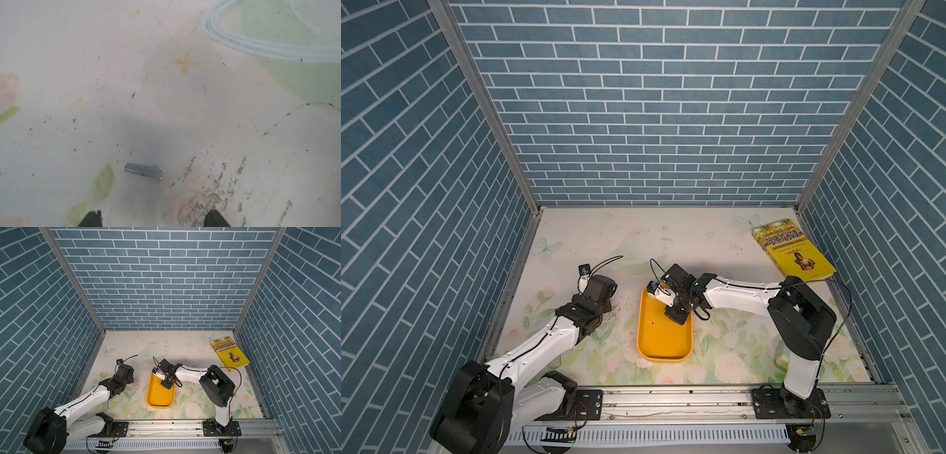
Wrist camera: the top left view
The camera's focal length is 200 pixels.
Query: How far do I shift left or right to line up with the short screw at (143, 172)?
Result: left 7 millimeters
Query: fingertips to the short screw at (143, 172), forward component along the approach axis only?
Result: 64 millimeters
